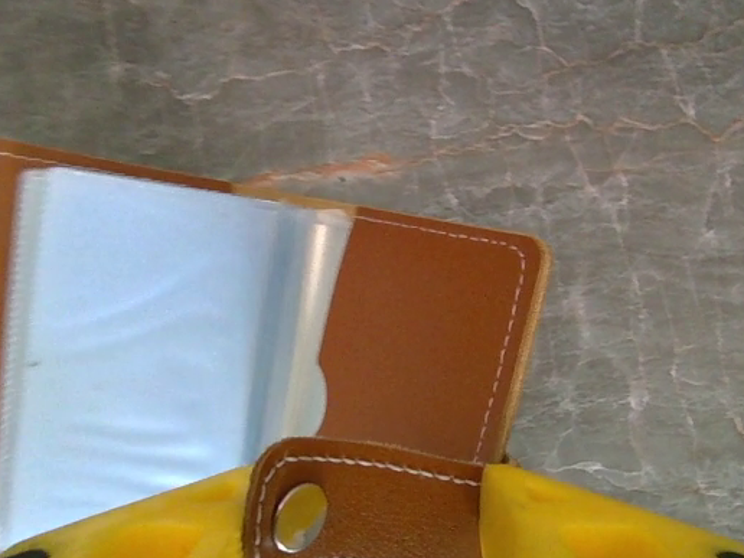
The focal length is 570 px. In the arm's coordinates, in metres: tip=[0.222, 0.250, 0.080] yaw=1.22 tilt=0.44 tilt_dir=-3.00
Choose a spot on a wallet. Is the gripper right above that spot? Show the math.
Wallet: at (163, 322)
Spot straight below the gripper: (381, 492)
Offset right in the picture ≈ -0.064 m
Offset up in the picture ≈ 0.021 m
Picture right, in the arm's axes = (cos(yaw), sin(yaw)) = (cos(1.22), sin(1.22)) = (0.344, 0.939)
Picture up, in the arm's axes = (-sin(yaw), cos(yaw)) = (-0.939, 0.344)
Move = offset right * picture right + offset up * picture up = -0.064 * (0.344, 0.939) + 0.021 * (-0.939, 0.344) = (-0.042, -0.053) m
New position = tip + move = (0.222, 0.250) + (-0.042, -0.053) = (0.180, 0.197) m
Length of the move = sqrt((-0.042)^2 + (-0.053)^2) = 0.068 m
Lined up (within 0.02 m)? 0.068 >= 0.02, so no
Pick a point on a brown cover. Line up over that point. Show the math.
Brown cover: at (436, 303)
Spot straight below the gripper: (381, 492)
Offset right in the picture ≈ 0.002 m
Offset up in the picture ≈ 0.025 m
Picture right, in the arm's axes = (cos(yaw), sin(yaw)) = (cos(1.22), sin(1.22)) = (0.344, 0.939)
Picture up, in the arm's axes = (-sin(yaw), cos(yaw)) = (-0.939, 0.344)
Move = offset right * picture right + offset up * picture up = 0.002 * (0.344, 0.939) + 0.025 * (-0.939, 0.344) = (-0.023, 0.010) m
New position = tip + move = (0.222, 0.250) + (-0.023, 0.010) = (0.199, 0.260) m
Length of the move = sqrt((-0.023)^2 + 0.010^2) = 0.025 m
Lined up to begin with (within 0.02 m)? 0.025 >= 0.02, so no
